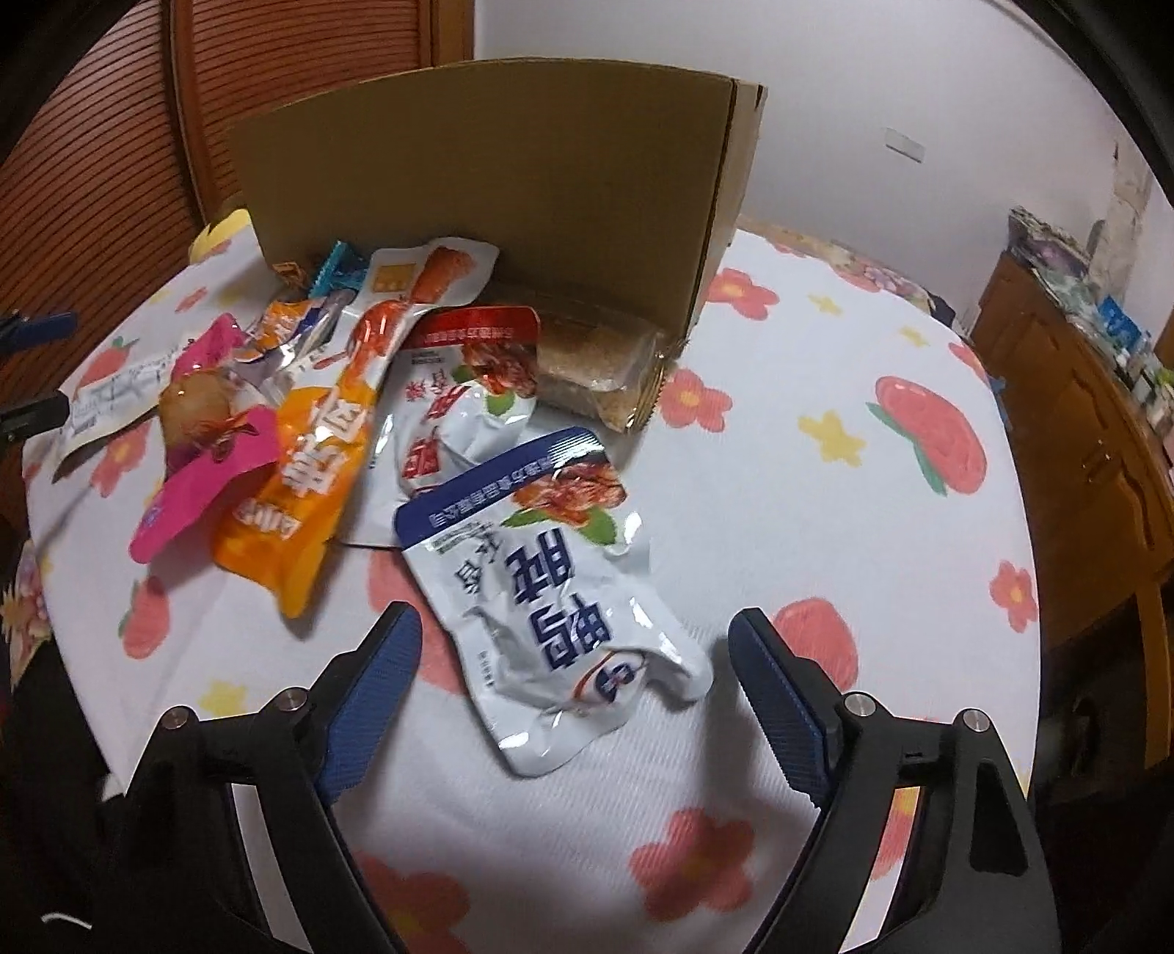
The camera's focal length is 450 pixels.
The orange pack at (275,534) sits 13 cm from the camera.
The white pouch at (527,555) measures 6 cm across.
